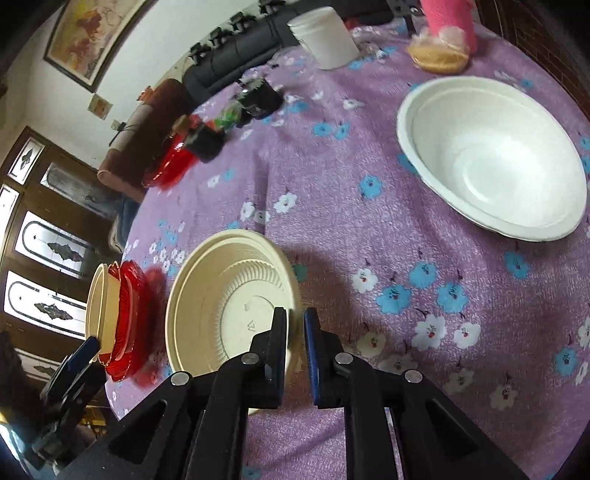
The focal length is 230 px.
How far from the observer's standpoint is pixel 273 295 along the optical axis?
0.556 feet

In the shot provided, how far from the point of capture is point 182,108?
1353 mm

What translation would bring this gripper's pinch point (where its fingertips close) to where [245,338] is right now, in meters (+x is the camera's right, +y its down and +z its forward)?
(-0.040, 0.033, 0.051)

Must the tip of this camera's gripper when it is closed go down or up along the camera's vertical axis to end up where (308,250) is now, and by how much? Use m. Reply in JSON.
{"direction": "up", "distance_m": 0.040}

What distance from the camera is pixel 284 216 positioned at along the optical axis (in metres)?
0.22

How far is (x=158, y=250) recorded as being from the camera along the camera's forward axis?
34.9cm

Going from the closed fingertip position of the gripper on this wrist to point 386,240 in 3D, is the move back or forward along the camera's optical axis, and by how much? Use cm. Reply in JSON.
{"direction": "forward", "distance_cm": 2.7}

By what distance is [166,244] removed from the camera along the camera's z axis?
1.099 ft

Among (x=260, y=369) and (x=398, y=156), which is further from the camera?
(x=398, y=156)

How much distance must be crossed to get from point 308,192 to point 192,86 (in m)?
1.64

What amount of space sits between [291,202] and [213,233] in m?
0.11

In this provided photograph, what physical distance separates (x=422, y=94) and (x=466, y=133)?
0.05 m

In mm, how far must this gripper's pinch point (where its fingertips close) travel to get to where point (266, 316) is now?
50

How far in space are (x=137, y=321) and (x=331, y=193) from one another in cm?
28.1

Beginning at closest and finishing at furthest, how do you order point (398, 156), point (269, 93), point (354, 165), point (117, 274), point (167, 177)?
1. point (398, 156)
2. point (354, 165)
3. point (117, 274)
4. point (269, 93)
5. point (167, 177)

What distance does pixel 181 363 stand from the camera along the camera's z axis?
17.4 cm

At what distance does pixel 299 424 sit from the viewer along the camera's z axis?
0.14m

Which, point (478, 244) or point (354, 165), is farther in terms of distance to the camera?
point (354, 165)

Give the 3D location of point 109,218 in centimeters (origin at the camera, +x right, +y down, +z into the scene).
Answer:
(-263.5, -53.7, 247.2)

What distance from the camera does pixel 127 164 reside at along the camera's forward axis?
1054 millimetres

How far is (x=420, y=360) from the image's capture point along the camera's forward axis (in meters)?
0.12

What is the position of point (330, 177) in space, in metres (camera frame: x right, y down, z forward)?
(0.037, -0.074, 0.205)

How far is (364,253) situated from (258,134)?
25.0cm

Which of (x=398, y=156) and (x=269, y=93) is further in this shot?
(x=269, y=93)

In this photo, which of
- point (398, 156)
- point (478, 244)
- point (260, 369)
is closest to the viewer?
point (260, 369)

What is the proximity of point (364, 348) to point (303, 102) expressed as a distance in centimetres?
31.4

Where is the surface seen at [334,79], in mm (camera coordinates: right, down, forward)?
(65, -266, 265)
